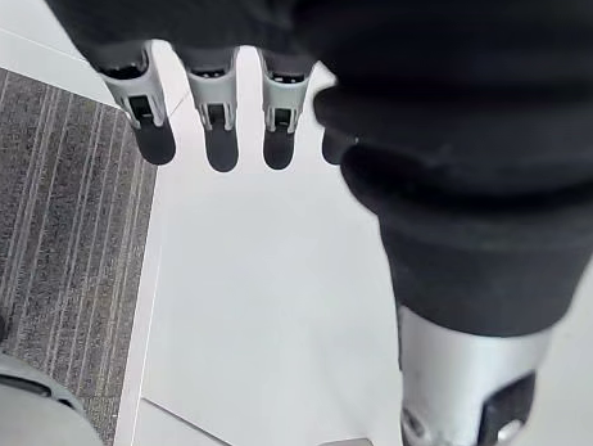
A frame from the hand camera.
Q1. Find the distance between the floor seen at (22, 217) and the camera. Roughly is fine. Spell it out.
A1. five hundred twenty-seven millimetres

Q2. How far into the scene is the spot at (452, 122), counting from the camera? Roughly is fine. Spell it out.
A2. forty-seven millimetres

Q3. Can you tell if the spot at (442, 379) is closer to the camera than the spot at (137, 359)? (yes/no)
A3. yes

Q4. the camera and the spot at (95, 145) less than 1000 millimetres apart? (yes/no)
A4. yes

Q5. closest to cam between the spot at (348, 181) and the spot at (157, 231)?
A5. the spot at (348, 181)

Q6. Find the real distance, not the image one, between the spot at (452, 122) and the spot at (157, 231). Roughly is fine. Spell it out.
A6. five hundred ninety-six millimetres

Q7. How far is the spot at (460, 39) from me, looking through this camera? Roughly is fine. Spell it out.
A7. forty-three millimetres

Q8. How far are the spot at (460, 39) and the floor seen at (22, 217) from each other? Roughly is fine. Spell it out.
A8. six hundred thirteen millimetres

